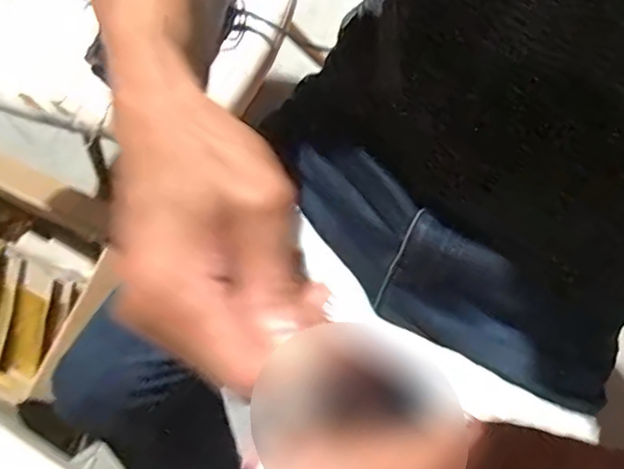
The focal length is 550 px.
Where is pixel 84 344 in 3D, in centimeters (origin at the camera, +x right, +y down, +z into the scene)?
(-20.9, 10.7, 55.8)

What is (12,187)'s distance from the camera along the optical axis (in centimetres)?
114.0

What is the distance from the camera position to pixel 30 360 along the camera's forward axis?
997 mm

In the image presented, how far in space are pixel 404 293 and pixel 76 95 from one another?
483mm

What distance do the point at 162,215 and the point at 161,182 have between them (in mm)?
17

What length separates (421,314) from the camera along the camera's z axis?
43.0 cm

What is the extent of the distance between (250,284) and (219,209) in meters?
0.029

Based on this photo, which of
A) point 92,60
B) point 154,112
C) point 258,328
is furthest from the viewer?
point 92,60

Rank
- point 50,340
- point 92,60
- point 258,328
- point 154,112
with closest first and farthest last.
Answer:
point 258,328, point 154,112, point 92,60, point 50,340

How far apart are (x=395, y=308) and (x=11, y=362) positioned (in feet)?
2.630

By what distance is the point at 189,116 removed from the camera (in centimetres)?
23.1

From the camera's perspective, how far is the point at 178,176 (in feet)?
0.702

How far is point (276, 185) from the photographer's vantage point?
8.24 inches

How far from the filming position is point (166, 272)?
195 mm

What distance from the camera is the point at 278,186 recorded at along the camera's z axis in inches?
8.25

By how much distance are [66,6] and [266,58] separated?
0.885 ft

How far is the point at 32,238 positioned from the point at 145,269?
1014 millimetres

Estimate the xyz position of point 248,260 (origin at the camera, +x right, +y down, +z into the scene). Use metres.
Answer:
(-0.021, 0.010, 0.206)

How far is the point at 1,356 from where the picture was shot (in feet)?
3.247

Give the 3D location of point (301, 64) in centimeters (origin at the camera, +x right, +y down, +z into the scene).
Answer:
(-1.0, -36.7, 122.8)

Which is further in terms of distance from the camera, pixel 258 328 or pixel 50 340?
pixel 50 340

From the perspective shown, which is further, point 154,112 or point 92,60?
point 92,60

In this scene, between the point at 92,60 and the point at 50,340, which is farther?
the point at 50,340
